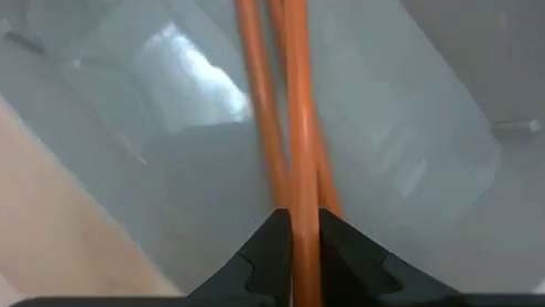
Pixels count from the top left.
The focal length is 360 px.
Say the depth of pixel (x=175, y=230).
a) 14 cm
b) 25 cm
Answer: a
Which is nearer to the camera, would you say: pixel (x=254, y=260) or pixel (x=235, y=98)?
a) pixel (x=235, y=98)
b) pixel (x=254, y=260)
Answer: b
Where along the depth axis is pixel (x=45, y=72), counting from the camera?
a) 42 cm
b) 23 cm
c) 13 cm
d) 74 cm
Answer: c
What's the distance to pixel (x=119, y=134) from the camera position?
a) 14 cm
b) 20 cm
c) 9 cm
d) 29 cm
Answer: a
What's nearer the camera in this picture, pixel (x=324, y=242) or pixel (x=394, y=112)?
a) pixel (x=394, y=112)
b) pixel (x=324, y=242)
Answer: b
